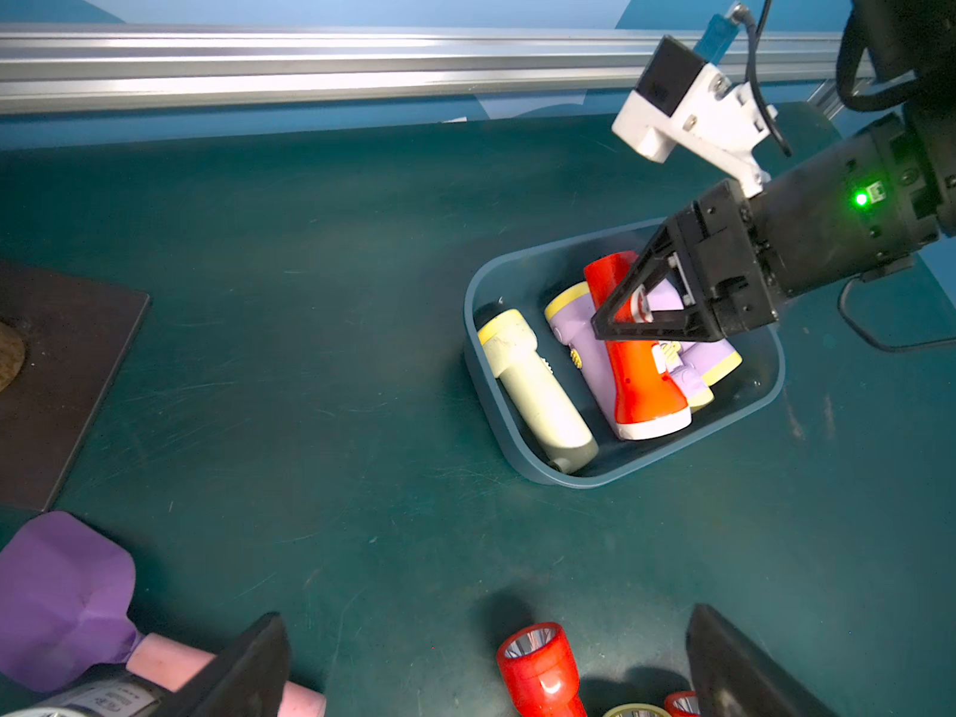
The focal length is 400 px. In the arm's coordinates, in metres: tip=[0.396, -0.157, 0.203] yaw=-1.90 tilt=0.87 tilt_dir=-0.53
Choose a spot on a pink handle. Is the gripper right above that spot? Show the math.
Pink handle: pixel (164, 661)
Where the gripper would land: (421, 571)
Error right in the picture: about -0.132 m
Error up in the picture: about -0.037 m
Picture right, in the arm's axes = (cos(yaw), sin(yaw)) = (cos(-1.90), sin(-1.90)) = (-0.323, -0.946)
Picture up, in the arm's axes = (-sin(yaw), cos(yaw)) = (0.946, -0.323)
Move = error right * picture right + error up * picture up = -0.132 * (-0.323, -0.946) + (-0.037) * (0.946, -0.323) = (0.008, 0.137) m
New position = tip + move = (0.396, -0.157) + (0.008, 0.137) = (0.404, -0.020) m
Distance to move = sqrt(0.008^2 + 0.137^2) = 0.137 m
Lined up (within 0.02 m)? 0.137 >= 0.02, so no
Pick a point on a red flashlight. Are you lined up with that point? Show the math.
Red flashlight: pixel (534, 655)
Where the gripper would land: (421, 571)
Error right in the picture: about 0.064 m
Error up in the picture: about -0.041 m
Picture right, in the arm's axes = (cos(yaw), sin(yaw)) = (cos(-1.90), sin(-1.90)) = (-0.323, -0.946)
Picture up, in the arm's axes = (-sin(yaw), cos(yaw)) = (0.946, -0.323)
Move = error right * picture right + error up * picture up = 0.064 * (-0.323, -0.946) + (-0.041) * (0.946, -0.323) = (-0.059, -0.047) m
New position = tip + move = (0.396, -0.157) + (-0.059, -0.047) = (0.337, -0.204) m
Distance to move = sqrt((-0.059)^2 + (-0.047)^2) = 0.075 m
Lined up (within 0.02 m)? 0.075 >= 0.02, so no
